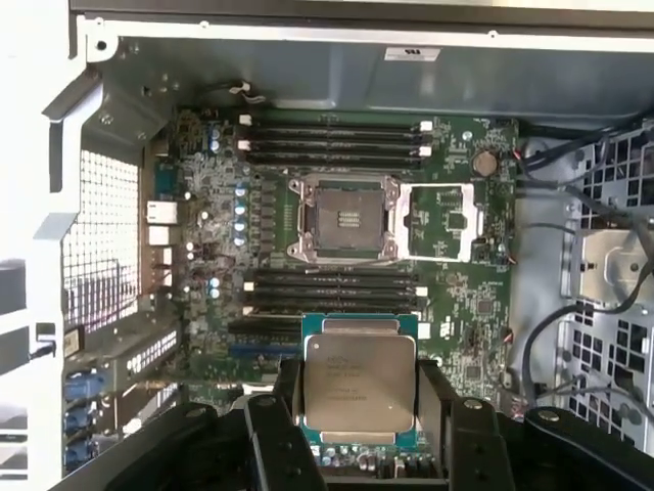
camera to the green board near [466, 296] distance pls
a: 23 cm
b: 35 cm
c: 15 cm
b
In this image, is the cpu near [359, 381] over 21 cm away from the camera?
a: No
b: Yes
a
Range to the spot at [506, 456]?
a: 8 cm
b: 14 cm
a
Is distance camera to the spot at [158, 102] smaller than 45 cm?
a: No
b: Yes
b
At what distance from the camera does the spot at [452, 68] appear?
a: 78 cm
b: 25 cm
c: 44 cm
b
Depth ordering question: the spot at [62, 88] in front of the spot at [545, 167] relative to the camera?
a: Yes
b: No
a
What's the range from the camera to the spot at [615, 174]?
a: 32 cm
b: 7 cm
c: 15 cm
d: 67 cm
a
Guess how far the spot at [373, 303] is from the lens.
a: 35 cm
b: 22 cm
a
